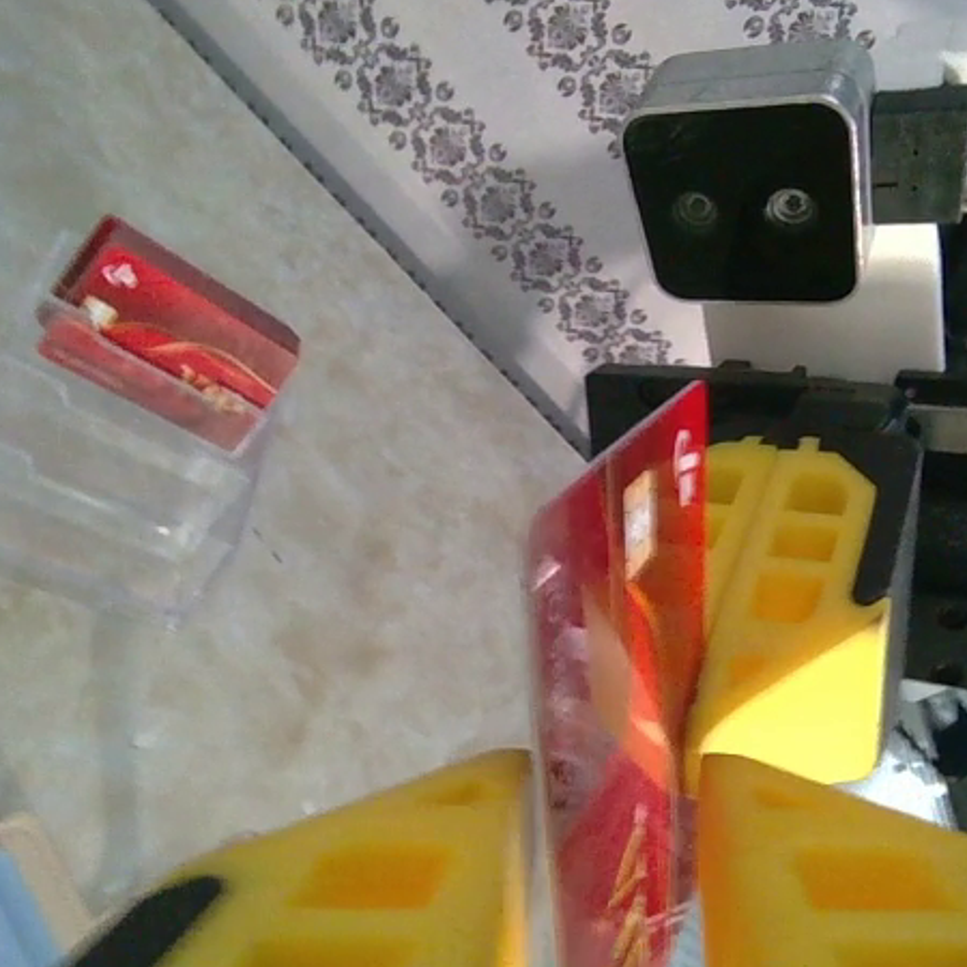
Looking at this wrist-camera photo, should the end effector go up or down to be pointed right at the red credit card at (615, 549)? Up.
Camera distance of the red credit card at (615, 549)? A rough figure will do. 86 millimetres.
